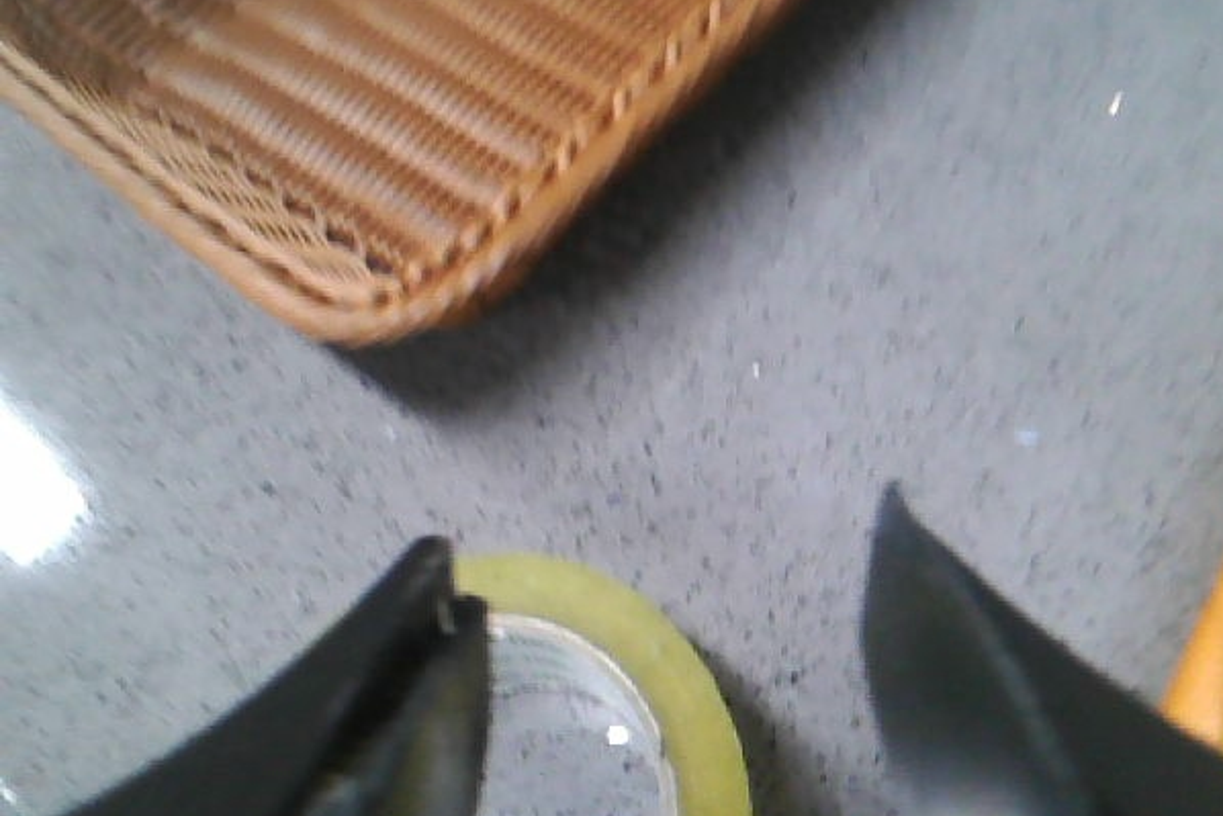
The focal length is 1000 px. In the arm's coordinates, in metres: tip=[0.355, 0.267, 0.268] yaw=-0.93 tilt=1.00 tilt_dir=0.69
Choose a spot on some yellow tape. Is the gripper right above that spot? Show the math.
Yellow tape: at (561, 594)
Spot straight below the gripper: (718, 801)
Gap right in the image ≈ -0.032 m
Gap up in the image ≈ 0.041 m
Image right, in the arm's axes = (cos(yaw), sin(yaw)) = (cos(-0.93), sin(-0.93)) = (0.598, -0.802)
Image up, in the arm's axes = (-sin(yaw), cos(yaw)) = (0.802, 0.598)
Move = gap right × image right + gap up × image up = -0.032 × (0.598, -0.802) + 0.041 × (0.802, 0.598) = (0.014, 0.050) m
Goal = tip + move = (0.355, 0.267) + (0.014, 0.050) = (0.369, 0.317) m
Length of the move = √(0.014² + 0.050²) = 0.052 m
Lined up (within 0.02 m)? 0.052 ≥ 0.02, so no
